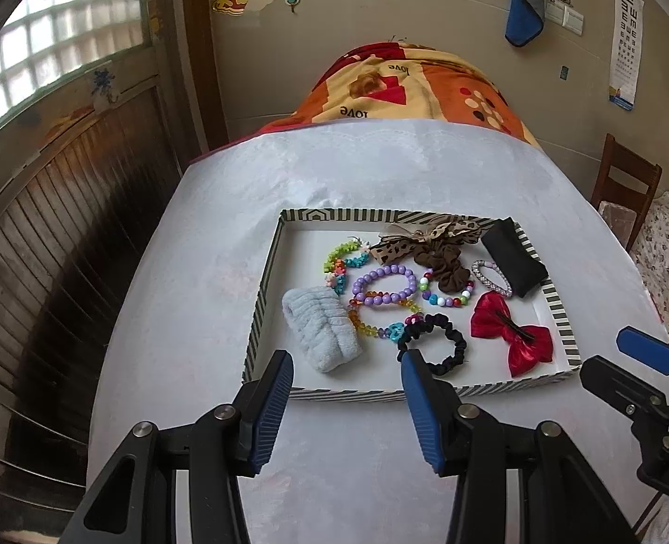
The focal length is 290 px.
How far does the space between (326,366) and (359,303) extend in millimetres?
87

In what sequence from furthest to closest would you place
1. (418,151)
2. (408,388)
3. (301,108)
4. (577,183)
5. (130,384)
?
1. (577,183)
2. (301,108)
3. (418,151)
4. (130,384)
5. (408,388)

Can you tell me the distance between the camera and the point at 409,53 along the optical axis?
1.814 feet

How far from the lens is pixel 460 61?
1.787 feet

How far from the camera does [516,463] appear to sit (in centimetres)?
5.6

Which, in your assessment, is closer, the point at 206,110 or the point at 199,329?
the point at 199,329

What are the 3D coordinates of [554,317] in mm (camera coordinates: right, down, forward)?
(254, 50, 258)

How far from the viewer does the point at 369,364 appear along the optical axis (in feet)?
0.851

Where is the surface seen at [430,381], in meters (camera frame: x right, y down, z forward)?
(0.033, 0.038, 0.091)

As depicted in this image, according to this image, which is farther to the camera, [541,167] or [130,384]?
[541,167]

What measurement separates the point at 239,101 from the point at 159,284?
0.632 m

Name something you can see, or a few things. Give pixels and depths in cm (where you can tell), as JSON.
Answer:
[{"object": "mixed bead bracelet", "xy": [447, 301]}, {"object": "red satin bow", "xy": [512, 332], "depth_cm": 25.6}, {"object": "black scrunchie", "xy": [435, 348], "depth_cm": 26.8}, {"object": "purple bead bracelet", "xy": [386, 287]}, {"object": "black pouch", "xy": [514, 259], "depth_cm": 30.2}, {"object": "pale blue fluffy band", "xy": [323, 327]}]

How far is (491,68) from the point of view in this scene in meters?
0.564

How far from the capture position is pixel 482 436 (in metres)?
0.061

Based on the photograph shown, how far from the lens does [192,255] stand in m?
0.357

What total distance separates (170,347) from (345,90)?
0.573 m

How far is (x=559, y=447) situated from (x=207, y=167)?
0.568m

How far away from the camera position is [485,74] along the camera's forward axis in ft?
1.911
